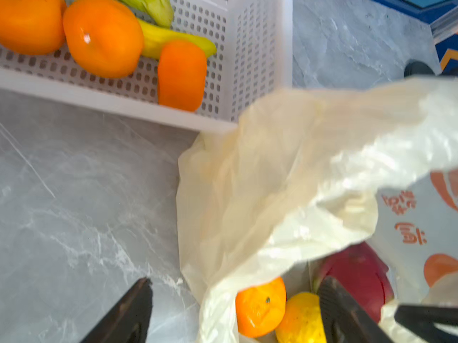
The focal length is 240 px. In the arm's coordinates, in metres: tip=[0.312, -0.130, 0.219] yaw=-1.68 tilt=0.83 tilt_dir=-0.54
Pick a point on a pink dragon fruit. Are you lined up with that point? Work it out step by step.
Pink dragon fruit: pixel (361, 273)
Where the gripper would land if it went straight down: (163, 248)
Error right in the image ~ 0.230 m
Error up in the image ~ -0.031 m
Image right, in the arm's axes = (cos(yaw), sin(yaw)) = (cos(-1.68), sin(-1.68)) = (-0.109, -0.994)
Image up, in the arm's axes = (-sin(yaw), cos(yaw)) = (0.994, -0.109)
Move = error right * image right + error up * image up = 0.230 * (-0.109, -0.994) + (-0.031) * (0.994, -0.109) = (-0.056, -0.225) m
Goal = tip + move = (0.312, -0.130) + (-0.056, -0.225) = (0.256, -0.355) m
Distance to move = sqrt((-0.056)**2 + (-0.225)**2) = 0.232 m
Lined up (within 0.02 m)? 0.232 >= 0.02, so no
